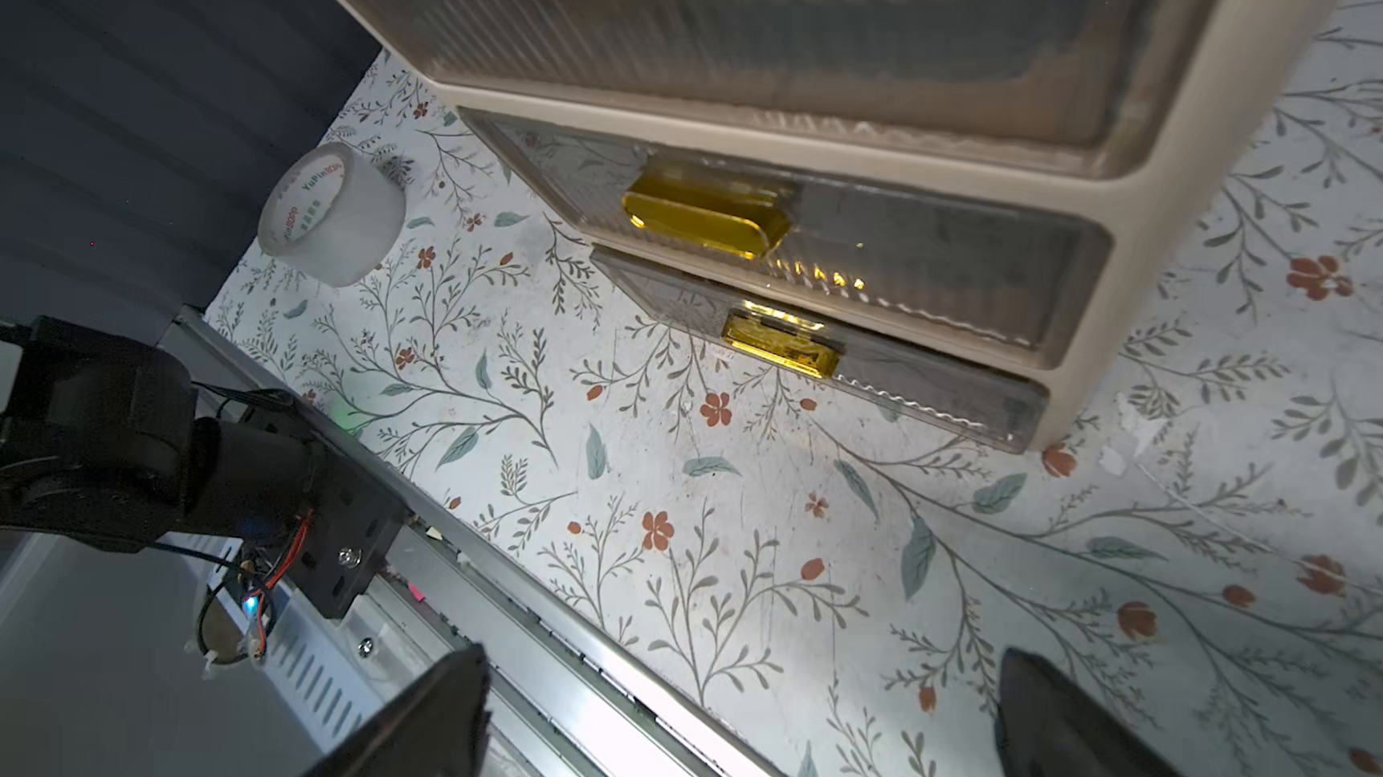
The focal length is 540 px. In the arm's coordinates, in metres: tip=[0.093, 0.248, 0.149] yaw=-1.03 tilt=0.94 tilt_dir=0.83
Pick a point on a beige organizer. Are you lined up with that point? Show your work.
Beige organizer: at (912, 118)
Going straight down, the gripper lands at: (880, 657)
Error right in the image ≈ 0.040 m
Error up in the image ≈ 0.098 m
Image right, in the arm's axes = (cos(yaw), sin(yaw)) = (cos(-1.03), sin(-1.03)) = (0.515, -0.857)
Image up, in the arm's axes = (-sin(yaw), cos(yaw)) = (0.857, 0.515)
Move = error right × image right + error up × image up = 0.040 × (0.515, -0.857) + 0.098 × (0.857, 0.515) = (0.105, 0.016) m
Goal = tip + move = (0.093, 0.248) + (0.105, 0.016) = (0.198, 0.264) m
Length of the move = √(0.105² + 0.016²) = 0.106 m
Lined up (within 0.02 m)? 0.106 ≥ 0.02, so no
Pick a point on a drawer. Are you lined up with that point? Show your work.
Drawer: at (988, 406)
Going straight down, the gripper lands at: (880, 657)
Error right in the image ≈ 0.053 m
Error up in the image ≈ 0.079 m
Image right, in the arm's axes = (cos(yaw), sin(yaw)) = (cos(-1.03), sin(-1.03)) = (0.515, -0.857)
Image up, in the arm's axes = (-sin(yaw), cos(yaw)) = (0.857, 0.515)
Move = error right × image right + error up × image up = 0.053 × (0.515, -0.857) + 0.079 × (0.857, 0.515) = (0.095, -0.005) m
Goal = tip + move = (0.093, 0.248) + (0.095, -0.005) = (0.188, 0.243) m
Length of the move = √(0.095² + (-0.005)²) = 0.095 m
Lined up (within 0.02 m)? 0.095 ≥ 0.02, so no
